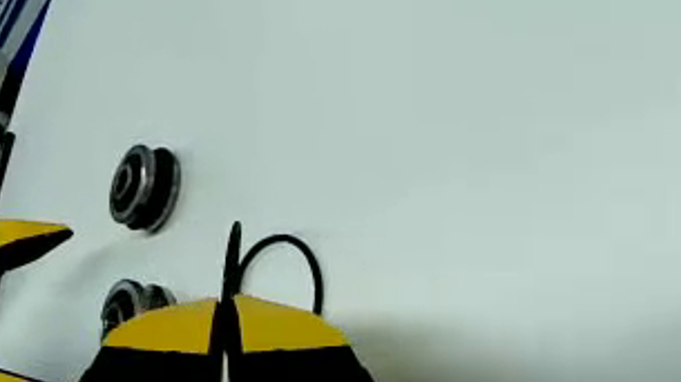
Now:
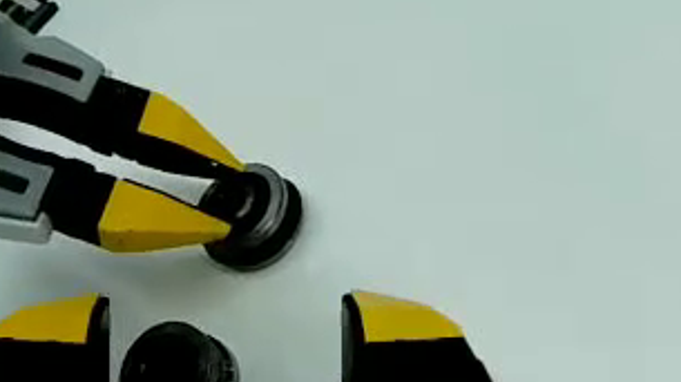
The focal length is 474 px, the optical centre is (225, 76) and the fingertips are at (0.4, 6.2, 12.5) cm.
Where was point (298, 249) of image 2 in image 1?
[180, 208]
